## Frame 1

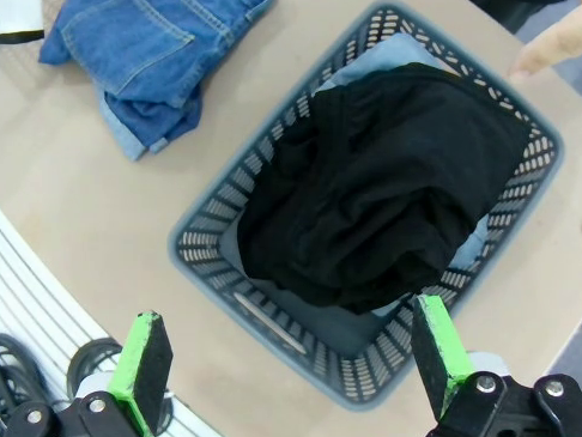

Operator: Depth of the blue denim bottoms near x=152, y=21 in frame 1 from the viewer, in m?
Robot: 0.467m
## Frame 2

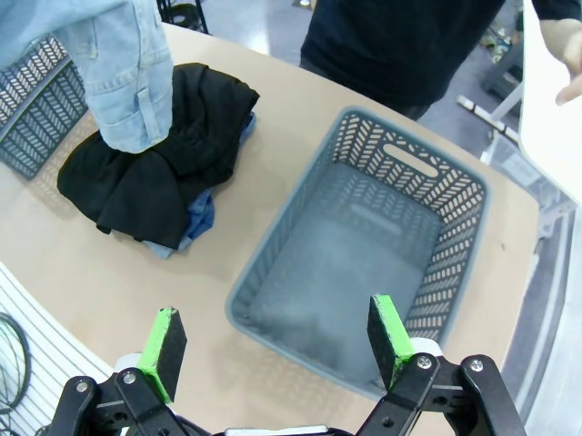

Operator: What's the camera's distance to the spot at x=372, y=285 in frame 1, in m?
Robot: 0.350m
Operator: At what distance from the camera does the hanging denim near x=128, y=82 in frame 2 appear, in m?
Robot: 0.242m
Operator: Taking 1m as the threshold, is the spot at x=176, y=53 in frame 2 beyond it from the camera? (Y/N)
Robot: N
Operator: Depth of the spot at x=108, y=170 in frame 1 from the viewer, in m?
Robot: 0.487m
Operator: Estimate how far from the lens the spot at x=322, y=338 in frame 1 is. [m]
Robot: 0.458m
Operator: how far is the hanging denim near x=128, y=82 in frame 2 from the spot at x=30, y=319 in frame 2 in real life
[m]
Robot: 0.415m
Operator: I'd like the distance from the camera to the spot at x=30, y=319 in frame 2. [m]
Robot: 0.394m
